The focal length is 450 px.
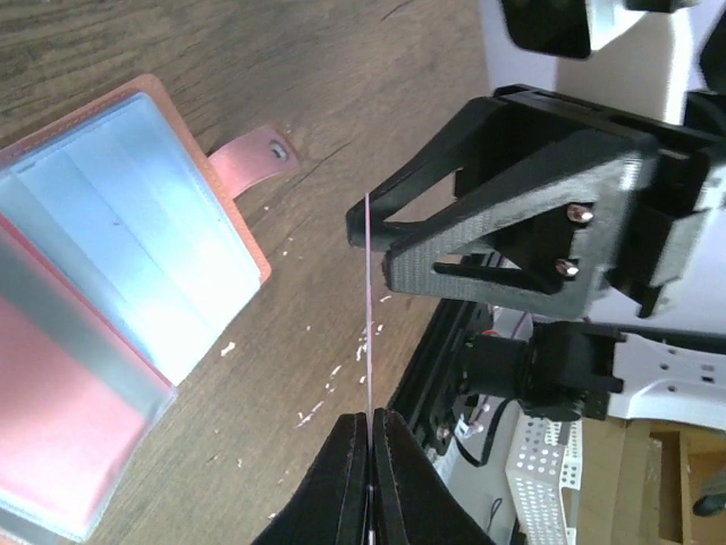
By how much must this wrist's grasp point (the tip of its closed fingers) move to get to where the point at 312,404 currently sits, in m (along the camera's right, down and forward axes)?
(-0.035, 0.044, 0.179)

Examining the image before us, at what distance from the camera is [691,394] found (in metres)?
0.35

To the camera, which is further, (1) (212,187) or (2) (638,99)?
(1) (212,187)

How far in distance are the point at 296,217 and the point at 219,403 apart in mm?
107

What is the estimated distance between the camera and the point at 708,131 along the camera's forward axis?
16.8 centimetres

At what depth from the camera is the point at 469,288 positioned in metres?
0.15

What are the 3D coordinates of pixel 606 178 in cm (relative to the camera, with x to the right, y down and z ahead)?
(7.2, -2.9, 13.3)

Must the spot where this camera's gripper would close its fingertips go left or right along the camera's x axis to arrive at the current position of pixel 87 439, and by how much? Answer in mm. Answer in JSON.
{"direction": "left", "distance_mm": 91}

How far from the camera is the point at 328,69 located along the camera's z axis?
27.1 cm

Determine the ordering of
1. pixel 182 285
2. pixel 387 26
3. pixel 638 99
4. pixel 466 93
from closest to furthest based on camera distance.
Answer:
pixel 638 99 → pixel 182 285 → pixel 387 26 → pixel 466 93

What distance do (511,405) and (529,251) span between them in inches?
23.55

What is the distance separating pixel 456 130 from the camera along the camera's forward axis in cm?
17.1

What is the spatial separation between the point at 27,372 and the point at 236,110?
0.14m

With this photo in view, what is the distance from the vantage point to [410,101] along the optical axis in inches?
14.39

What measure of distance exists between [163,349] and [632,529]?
3.53 metres

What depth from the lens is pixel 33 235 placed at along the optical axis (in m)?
0.13

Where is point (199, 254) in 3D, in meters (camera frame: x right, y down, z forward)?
(-0.071, -0.009, 0.186)

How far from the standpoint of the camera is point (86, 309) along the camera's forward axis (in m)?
0.15

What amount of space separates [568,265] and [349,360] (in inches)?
7.29

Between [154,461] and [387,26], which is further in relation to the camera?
[387,26]

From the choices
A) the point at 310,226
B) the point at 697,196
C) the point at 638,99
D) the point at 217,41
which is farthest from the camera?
the point at 310,226

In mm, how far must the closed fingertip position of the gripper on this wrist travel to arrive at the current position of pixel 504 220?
79

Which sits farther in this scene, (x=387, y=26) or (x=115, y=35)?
(x=387, y=26)

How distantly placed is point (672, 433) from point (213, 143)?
4075 mm

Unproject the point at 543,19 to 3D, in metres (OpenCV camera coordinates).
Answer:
(0.058, -0.084, 0.144)

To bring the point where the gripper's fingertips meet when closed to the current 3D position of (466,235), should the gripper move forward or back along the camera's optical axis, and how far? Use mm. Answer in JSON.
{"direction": "forward", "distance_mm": 44}

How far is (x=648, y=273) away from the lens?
15.3cm
